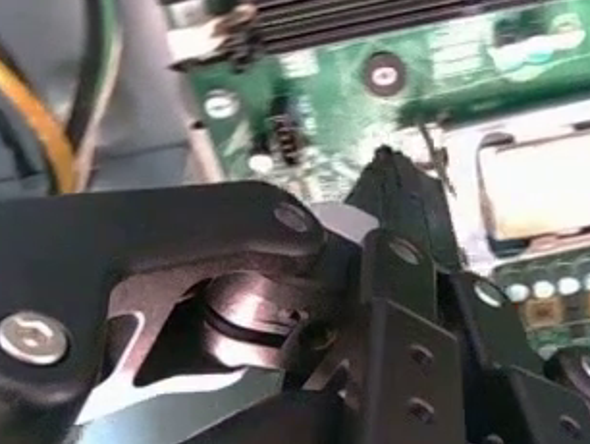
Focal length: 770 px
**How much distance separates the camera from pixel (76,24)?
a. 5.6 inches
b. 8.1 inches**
b

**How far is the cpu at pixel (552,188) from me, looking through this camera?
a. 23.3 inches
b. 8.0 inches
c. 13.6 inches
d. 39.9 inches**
b

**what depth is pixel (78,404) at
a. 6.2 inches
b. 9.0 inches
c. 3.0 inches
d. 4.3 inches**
c

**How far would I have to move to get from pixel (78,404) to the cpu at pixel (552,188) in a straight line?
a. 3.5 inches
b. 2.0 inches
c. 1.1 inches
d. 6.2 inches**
d

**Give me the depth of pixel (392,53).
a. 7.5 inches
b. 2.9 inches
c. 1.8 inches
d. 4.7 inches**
a

